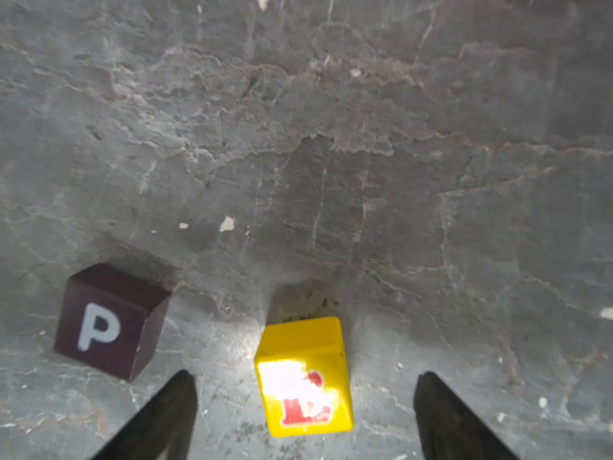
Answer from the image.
Can you see if the white letter at column 95, row 311 is left of the fingertips?
A) No
B) Yes
B

How far to go forward till I'm level with the white letter at column 95, row 311 in mm?
13 millimetres

